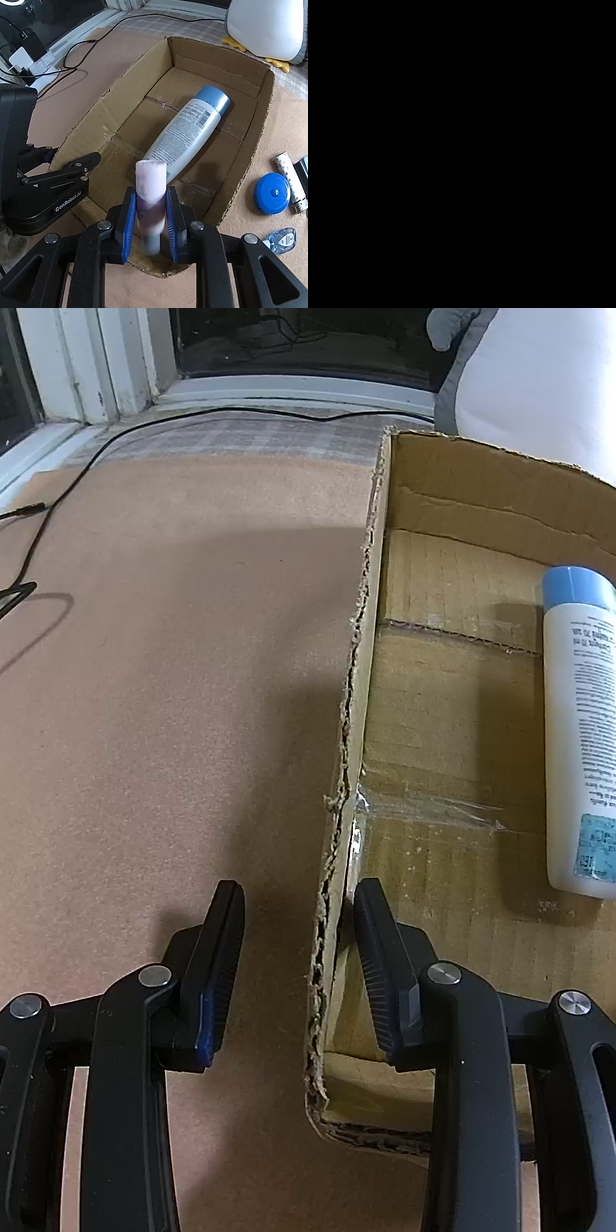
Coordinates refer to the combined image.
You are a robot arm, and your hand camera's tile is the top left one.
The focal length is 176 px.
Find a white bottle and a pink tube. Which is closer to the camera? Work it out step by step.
White bottle: pixel (187, 131), depth ≈ 18.8 cm
Pink tube: pixel (150, 188), depth ≈ 11.0 cm
Comparison: 11.0 < 18.8
Closer to the camera: pink tube
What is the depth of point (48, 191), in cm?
12.3
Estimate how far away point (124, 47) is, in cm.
34.3
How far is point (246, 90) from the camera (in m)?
0.22
